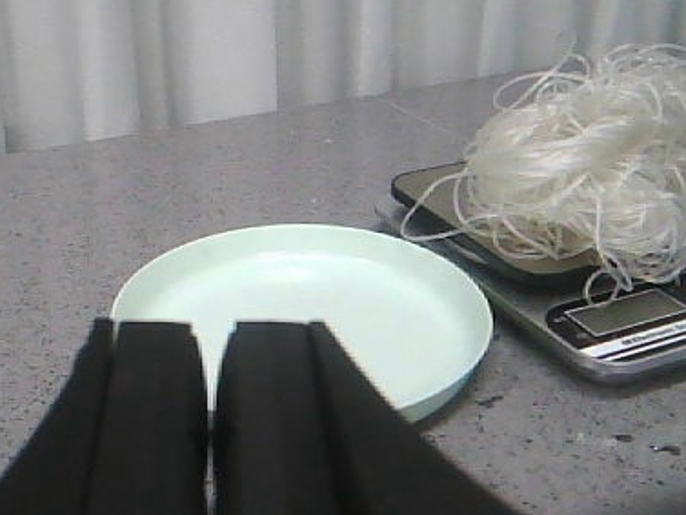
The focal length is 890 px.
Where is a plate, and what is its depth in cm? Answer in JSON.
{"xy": [432, 353], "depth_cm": 42.2}
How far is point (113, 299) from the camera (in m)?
0.499
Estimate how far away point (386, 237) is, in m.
0.496
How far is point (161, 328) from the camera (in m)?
0.111
